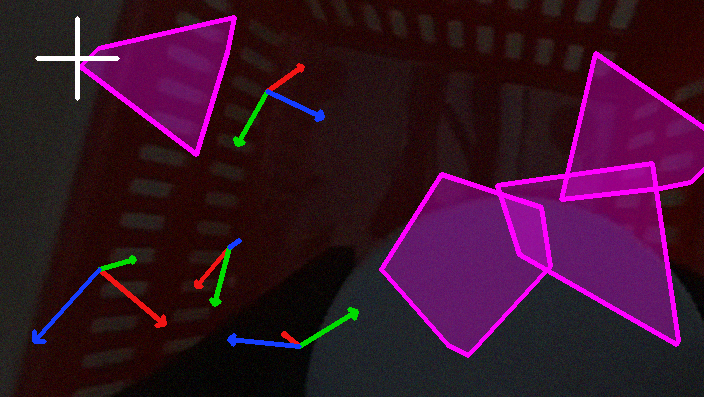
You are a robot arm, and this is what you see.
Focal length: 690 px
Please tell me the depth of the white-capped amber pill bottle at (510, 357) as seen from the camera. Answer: around 7.1 centimetres
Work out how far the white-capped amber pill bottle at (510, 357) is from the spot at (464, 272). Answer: around 1.0 centimetres
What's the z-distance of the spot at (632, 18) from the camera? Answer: around 13.0 centimetres
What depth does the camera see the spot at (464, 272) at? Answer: around 7.2 centimetres
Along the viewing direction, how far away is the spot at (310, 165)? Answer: around 17.9 centimetres
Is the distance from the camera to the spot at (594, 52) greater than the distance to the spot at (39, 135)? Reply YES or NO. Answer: NO
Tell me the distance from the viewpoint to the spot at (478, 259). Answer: around 7.2 centimetres
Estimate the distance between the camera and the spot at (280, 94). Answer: around 18.1 centimetres
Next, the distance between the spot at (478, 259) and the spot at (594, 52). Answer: around 9.4 centimetres
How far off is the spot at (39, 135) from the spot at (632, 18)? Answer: around 15.9 centimetres
